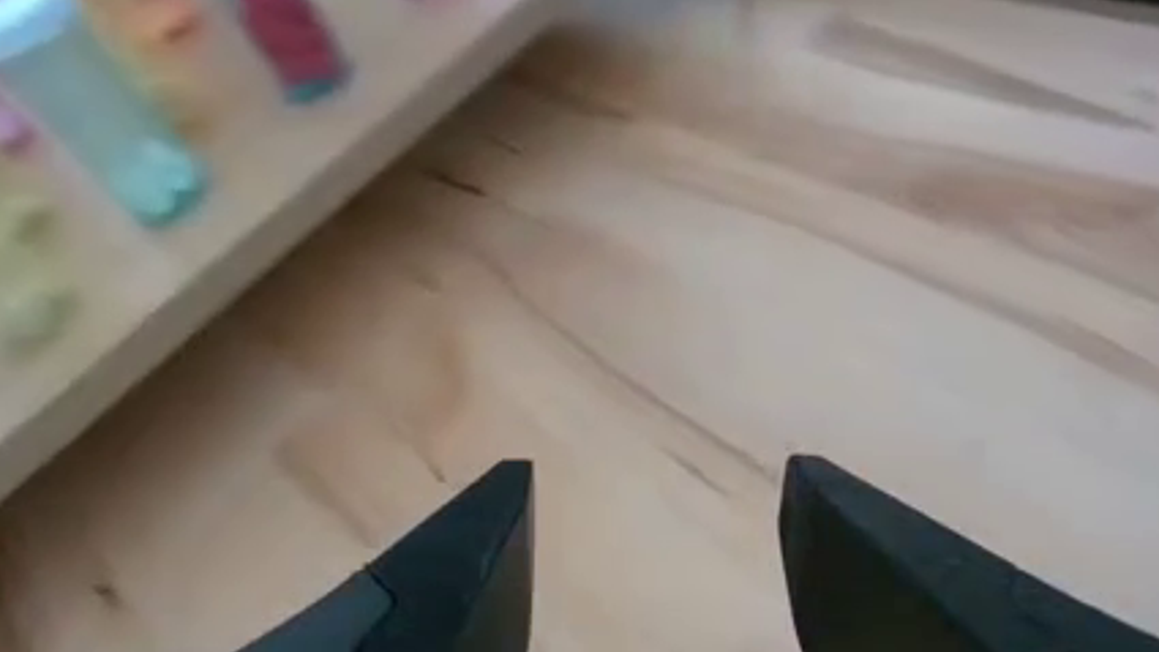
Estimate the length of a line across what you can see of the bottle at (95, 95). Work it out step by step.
Real size ~ 2.3 cm
Endpoints: (55, 137), (120, 71)
Size in pixels = sqrt((120 - 55)**2 + (137 - 71)**2) = 93 px
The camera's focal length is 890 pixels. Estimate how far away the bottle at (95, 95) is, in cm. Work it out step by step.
Depth = focal length * real size / size in pixels = 890 * 2.3 / 93 = 22.0 cm
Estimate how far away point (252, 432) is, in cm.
24.5
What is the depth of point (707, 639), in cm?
16.9
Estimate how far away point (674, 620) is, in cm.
17.3
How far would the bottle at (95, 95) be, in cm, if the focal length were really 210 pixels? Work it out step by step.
Depth = focal length * real size / size in pixels = 210 * 2.3 / 93 = 5.2 cm
